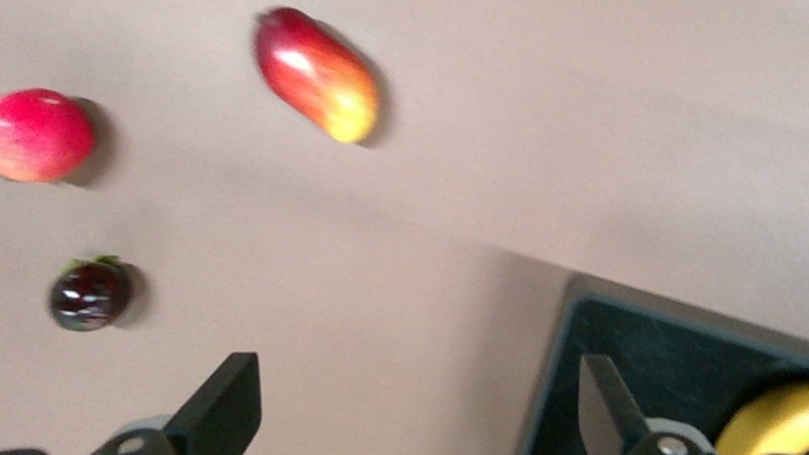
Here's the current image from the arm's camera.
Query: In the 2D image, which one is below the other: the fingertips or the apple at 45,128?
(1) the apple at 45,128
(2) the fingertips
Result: 2
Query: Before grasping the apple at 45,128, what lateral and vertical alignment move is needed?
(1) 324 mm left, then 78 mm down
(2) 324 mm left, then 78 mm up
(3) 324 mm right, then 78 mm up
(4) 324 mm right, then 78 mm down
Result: 2
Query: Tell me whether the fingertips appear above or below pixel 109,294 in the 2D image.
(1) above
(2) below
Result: 2
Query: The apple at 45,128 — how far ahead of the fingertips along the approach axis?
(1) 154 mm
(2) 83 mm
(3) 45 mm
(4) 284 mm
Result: 4
